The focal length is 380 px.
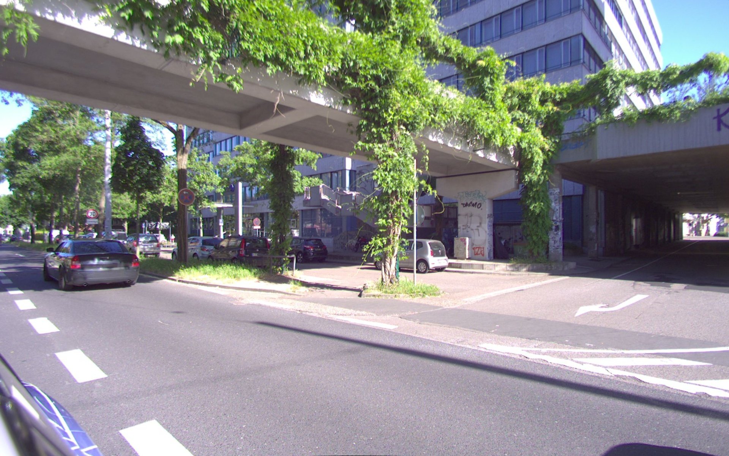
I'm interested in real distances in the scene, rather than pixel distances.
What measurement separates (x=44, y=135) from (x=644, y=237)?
5645cm

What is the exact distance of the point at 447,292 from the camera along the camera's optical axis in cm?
1079

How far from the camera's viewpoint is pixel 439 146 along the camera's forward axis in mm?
13740

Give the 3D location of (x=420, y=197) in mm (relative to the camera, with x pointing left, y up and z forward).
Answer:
(-1703, 794, 10555)

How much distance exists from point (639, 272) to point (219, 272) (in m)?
18.4

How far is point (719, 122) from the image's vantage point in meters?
13.8

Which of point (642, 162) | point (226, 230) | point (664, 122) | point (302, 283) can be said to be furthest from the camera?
point (226, 230)

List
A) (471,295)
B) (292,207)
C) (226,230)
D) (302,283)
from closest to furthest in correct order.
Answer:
1. (471,295)
2. (302,283)
3. (292,207)
4. (226,230)

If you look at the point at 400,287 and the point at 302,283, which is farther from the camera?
the point at 302,283

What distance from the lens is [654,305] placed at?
8.88 metres

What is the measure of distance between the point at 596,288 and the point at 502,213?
1973 cm

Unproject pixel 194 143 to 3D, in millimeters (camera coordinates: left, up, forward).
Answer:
(7311, 3591, 16802)

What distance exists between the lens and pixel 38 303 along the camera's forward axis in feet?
28.9

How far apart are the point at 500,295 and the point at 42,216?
51.2 meters

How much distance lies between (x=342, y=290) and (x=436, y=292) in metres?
2.75

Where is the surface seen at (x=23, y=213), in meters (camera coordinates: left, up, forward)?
(44.32, 1.65, 50.11)

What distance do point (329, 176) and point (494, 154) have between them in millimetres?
26264

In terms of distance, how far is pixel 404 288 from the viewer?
10.2 m

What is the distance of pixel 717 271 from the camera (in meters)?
17.4

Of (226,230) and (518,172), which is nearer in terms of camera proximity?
(518,172)

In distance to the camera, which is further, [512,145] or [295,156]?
[512,145]

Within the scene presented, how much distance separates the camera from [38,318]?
23.6 ft

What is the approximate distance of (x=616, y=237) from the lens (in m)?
29.1
